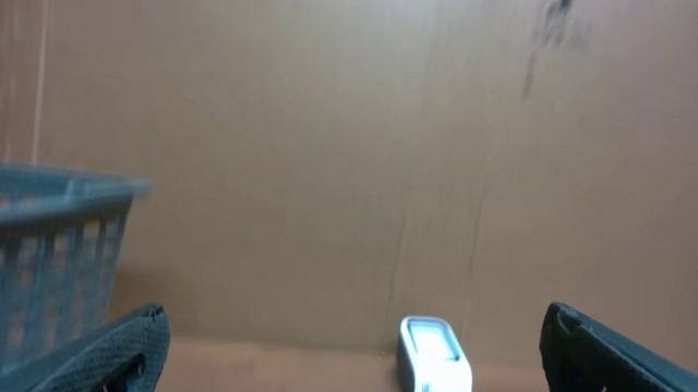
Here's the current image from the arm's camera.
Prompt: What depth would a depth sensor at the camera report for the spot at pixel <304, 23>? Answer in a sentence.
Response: Judging by eye, the spot at pixel <304, 23> is 60.9 centimeters from the camera.

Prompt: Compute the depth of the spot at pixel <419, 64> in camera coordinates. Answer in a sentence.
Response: The spot at pixel <419, 64> has a depth from the camera of 63.0 centimeters.

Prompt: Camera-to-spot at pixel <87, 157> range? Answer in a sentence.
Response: Relative to the camera, the spot at pixel <87, 157> sits at a depth of 59.2 centimeters.

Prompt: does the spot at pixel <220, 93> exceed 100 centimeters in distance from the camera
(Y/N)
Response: N.

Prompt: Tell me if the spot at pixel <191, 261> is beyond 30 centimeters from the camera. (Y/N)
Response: Y.

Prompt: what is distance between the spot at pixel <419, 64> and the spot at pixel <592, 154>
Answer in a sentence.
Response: The straight-line distance between the spot at pixel <419, 64> and the spot at pixel <592, 154> is 37.7 centimeters.

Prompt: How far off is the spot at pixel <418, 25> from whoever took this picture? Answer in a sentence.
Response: The z-distance from the camera to the spot at pixel <418, 25> is 62.6 centimeters.

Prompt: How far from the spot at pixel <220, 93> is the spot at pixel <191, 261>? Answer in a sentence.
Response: The spot at pixel <191, 261> and the spot at pixel <220, 93> are 29.8 centimeters apart.

